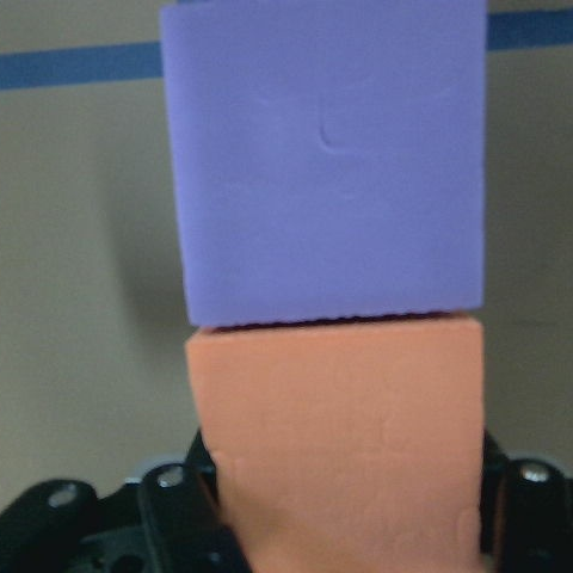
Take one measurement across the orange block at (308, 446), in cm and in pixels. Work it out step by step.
Physical size ~ 5.6 cm
Edge pixels: (208, 448), (482, 444)
Size in the image = sqrt((482 - 208)**2 + (448 - 444)**2) = 274 px
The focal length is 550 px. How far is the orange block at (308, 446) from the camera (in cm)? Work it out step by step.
Distance = focal length * physical size / size in the image = 550 * 5.6 / 274 = 11.2 cm
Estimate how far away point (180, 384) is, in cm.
18.1
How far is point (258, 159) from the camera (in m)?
0.101
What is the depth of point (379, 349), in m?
0.108
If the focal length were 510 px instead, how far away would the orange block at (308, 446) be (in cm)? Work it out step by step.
Distance = focal length * physical size / size in the image = 510 * 5.6 / 274 = 10.4 cm
